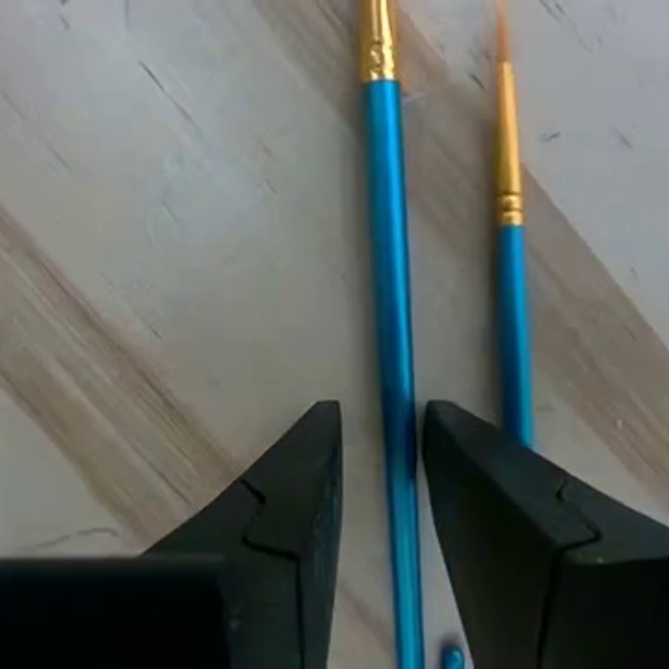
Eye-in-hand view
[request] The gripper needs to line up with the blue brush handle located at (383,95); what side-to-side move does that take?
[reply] left: 0.3 cm
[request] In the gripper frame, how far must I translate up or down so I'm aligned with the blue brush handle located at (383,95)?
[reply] up: 5.8 cm
